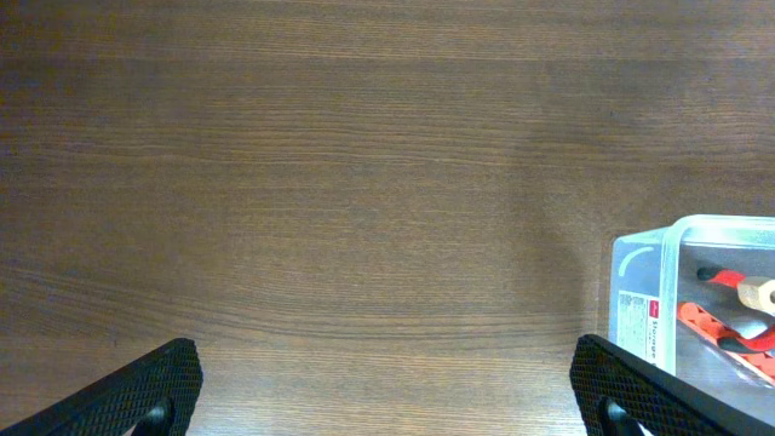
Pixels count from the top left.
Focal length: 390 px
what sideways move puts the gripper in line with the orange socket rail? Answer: Right by 0.261 meters.
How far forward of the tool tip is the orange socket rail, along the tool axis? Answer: 0.187 meters.
